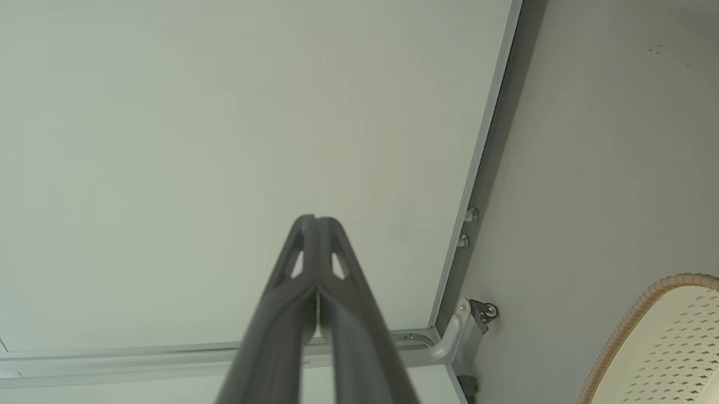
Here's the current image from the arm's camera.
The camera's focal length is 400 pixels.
[request] I need to know if the basket at (699, 381) is closer than 100 cm to the camera.
A: Yes
B: No
[reply] A
[request] Is the point at (74, 272) more than 44 cm from where the picture was taken?
A: No
B: Yes
[reply] B
[request] Depth estimate for the point at (21, 148), please.
A: 125.0 cm
B: 65.0 cm
[reply] B
[request] In this picture, how far from the camera is the point at (470, 134)?
A: 334.0 cm
B: 84.3 cm
C: 133.4 cm
D: 211.1 cm
[reply] B
[request] delta depth the point at (213, 359) vs the point at (306, 205)?
A: 19.9 cm
B: 30.8 cm
C: 12.9 cm
D: 47.6 cm
[reply] C
